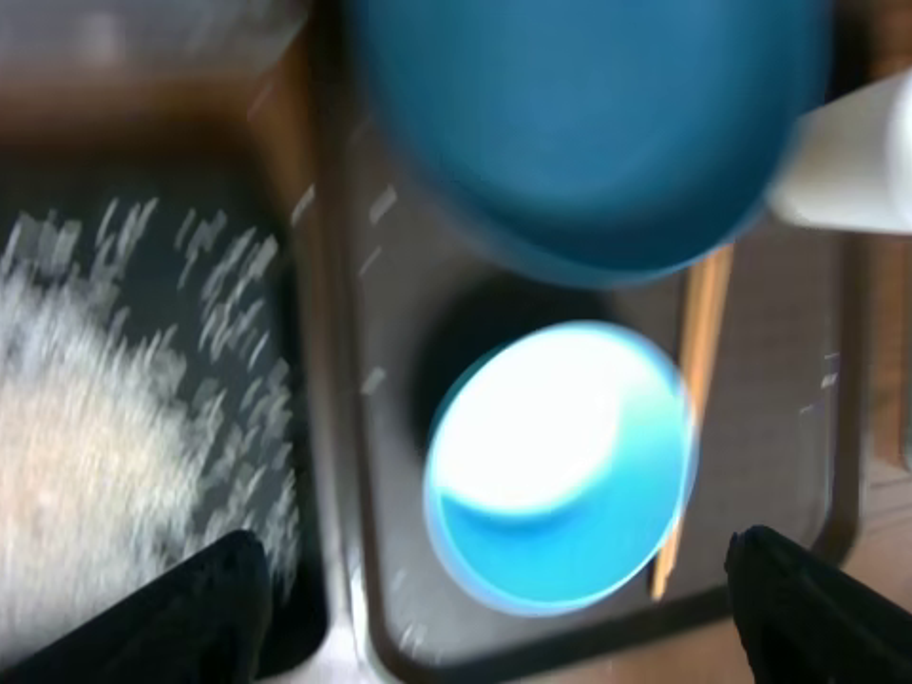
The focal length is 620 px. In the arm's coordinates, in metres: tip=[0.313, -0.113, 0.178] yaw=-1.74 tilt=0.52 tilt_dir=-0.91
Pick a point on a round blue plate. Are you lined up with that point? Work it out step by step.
Round blue plate: pixel (593, 114)
Going straight down, the gripper lands at: (340, 391)
Error right in the picture ≈ 0.118 m
Error up in the picture ≈ 0.126 m
Picture right, in the arm's axes = (cos(yaw), sin(yaw)) = (cos(-1.74), sin(-1.74)) = (-0.168, -0.986)
Picture up, in the arm's axes = (-sin(yaw), cos(yaw)) = (0.986, -0.168)
Move = error right × picture right + error up × picture up = 0.118 × (-0.168, -0.986) + 0.126 × (0.986, -0.168) = (0.104, -0.138) m
Goal = tip + move = (0.313, -0.113) + (0.104, -0.138) = (0.417, -0.251) m
Length of the move = √(0.104² + (-0.138)²) = 0.173 m
Lined up (within 0.02 m)? 0.173 ≥ 0.02, so no
